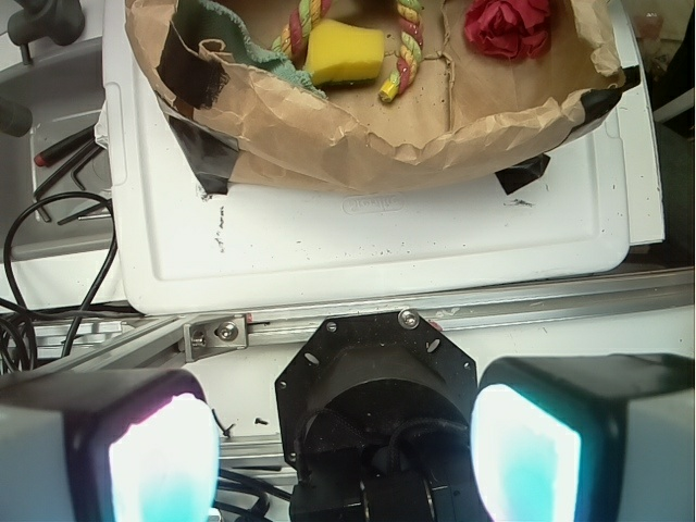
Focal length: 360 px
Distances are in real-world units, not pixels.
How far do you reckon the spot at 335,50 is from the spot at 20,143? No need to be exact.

about 30 cm

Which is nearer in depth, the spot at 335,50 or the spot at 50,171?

the spot at 335,50

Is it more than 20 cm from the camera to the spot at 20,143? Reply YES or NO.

YES

